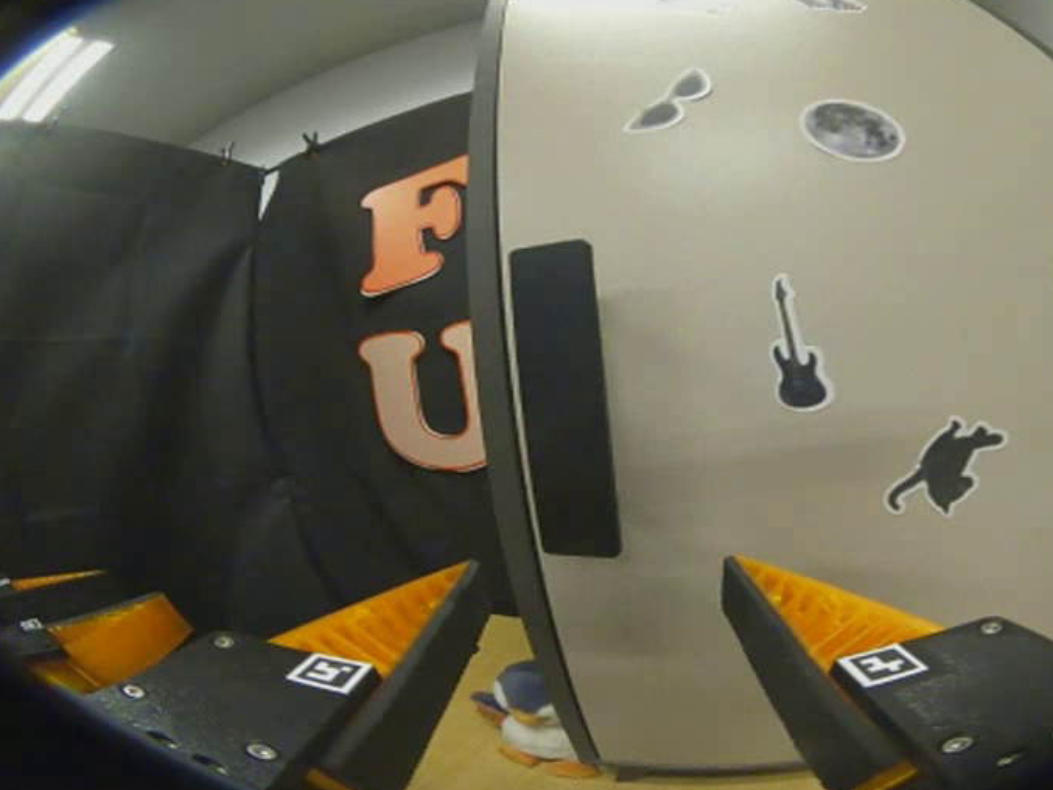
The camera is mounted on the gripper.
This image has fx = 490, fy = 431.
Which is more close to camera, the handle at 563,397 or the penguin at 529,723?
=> The handle.
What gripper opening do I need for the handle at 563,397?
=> 0.03 m.
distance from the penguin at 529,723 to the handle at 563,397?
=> 0.42 m.
